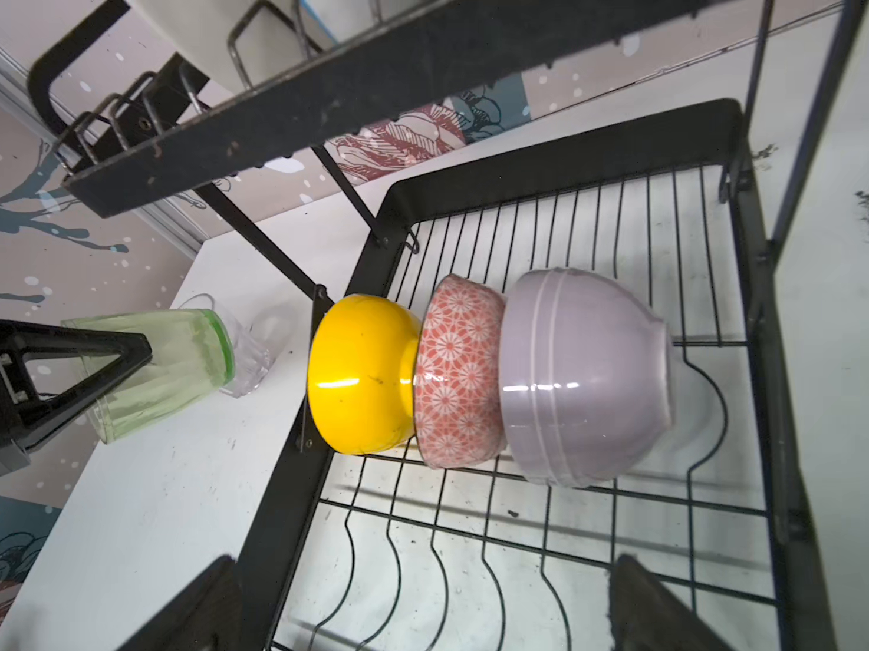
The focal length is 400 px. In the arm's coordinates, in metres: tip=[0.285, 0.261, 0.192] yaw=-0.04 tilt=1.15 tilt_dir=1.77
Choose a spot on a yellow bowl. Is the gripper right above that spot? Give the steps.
Yellow bowl: pixel (365, 342)
Going straight down, the gripper lands at: (567, 618)
Error right in the picture ~ -0.073 m
Error up in the picture ~ 0.133 m
Picture right, in the arm's axes = (cos(yaw), sin(yaw)) = (cos(-0.04), sin(-0.04)) = (0.999, -0.040)
Picture up, in the arm's axes = (-sin(yaw), cos(yaw)) = (0.040, 0.999)
Move = error right * picture right + error up * picture up = -0.073 * (0.999, -0.040) + 0.133 * (0.040, 0.999) = (-0.068, 0.136) m
Target = tip + move = (0.285, 0.261) + (-0.068, 0.136) = (0.217, 0.397) m
Distance to move = sqrt((-0.068)**2 + 0.136**2) = 0.152 m
Lined up (within 0.02 m)? 0.152 >= 0.02, so no
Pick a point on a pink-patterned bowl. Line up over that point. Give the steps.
Pink-patterned bowl: pixel (459, 428)
Going straight down, the gripper lands at: (567, 618)
Error right in the picture ~ -0.022 m
Error up in the picture ~ 0.075 m
Picture right, in the arm's axes = (cos(yaw), sin(yaw)) = (cos(-0.04), sin(-0.04)) = (0.999, -0.040)
Picture up, in the arm's axes = (-sin(yaw), cos(yaw)) = (0.040, 0.999)
Move = error right * picture right + error up * picture up = -0.022 * (0.999, -0.040) + 0.075 * (0.040, 0.999) = (-0.019, 0.076) m
Target = tip + move = (0.285, 0.261) + (-0.019, 0.076) = (0.266, 0.337) m
Distance to move = sqrt((-0.019)**2 + 0.076**2) = 0.078 m
Lined up to begin with (within 0.02 m)? 0.078 >= 0.02, so no
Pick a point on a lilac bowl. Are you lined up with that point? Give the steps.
Lilac bowl: pixel (585, 344)
Going straight down, the gripper lands at: (567, 618)
Error right in the picture ~ 0.049 m
Error up in the picture ~ 0.088 m
Picture right, in the arm's axes = (cos(yaw), sin(yaw)) = (cos(-0.04), sin(-0.04)) = (0.999, -0.040)
Picture up, in the arm's axes = (-sin(yaw), cos(yaw)) = (0.040, 0.999)
Move = error right * picture right + error up * picture up = 0.049 * (0.999, -0.040) + 0.088 * (0.040, 0.999) = (0.052, 0.086) m
Target = tip + move = (0.285, 0.261) + (0.052, 0.086) = (0.337, 0.347) m
Distance to move = sqrt(0.052**2 + 0.086**2) = 0.100 m
Lined up (within 0.02 m)? 0.100 >= 0.02, so no
